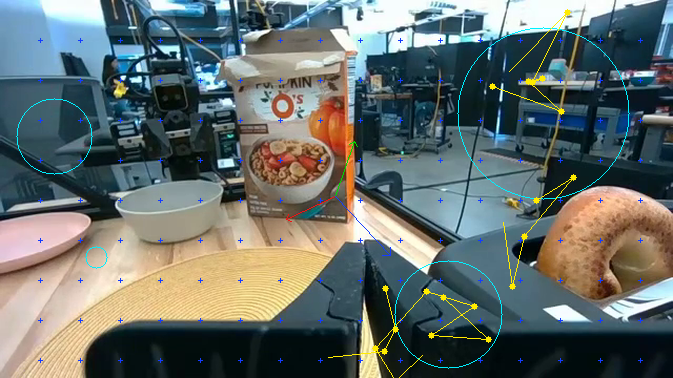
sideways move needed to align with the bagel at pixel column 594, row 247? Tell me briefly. Probably 118mm to the right.
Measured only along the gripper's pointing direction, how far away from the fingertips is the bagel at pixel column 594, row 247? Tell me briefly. I'd say 50mm.
